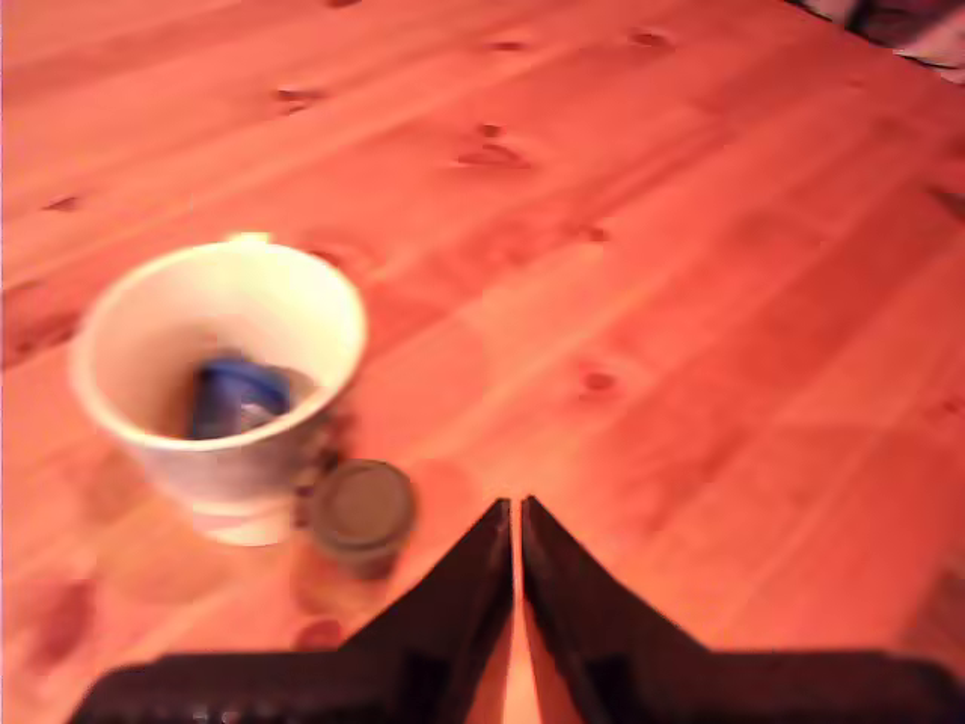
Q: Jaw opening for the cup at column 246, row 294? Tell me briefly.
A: 0.083 metres or so.
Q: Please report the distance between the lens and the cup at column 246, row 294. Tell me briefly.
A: It's roughly 0.247 metres from the lens.
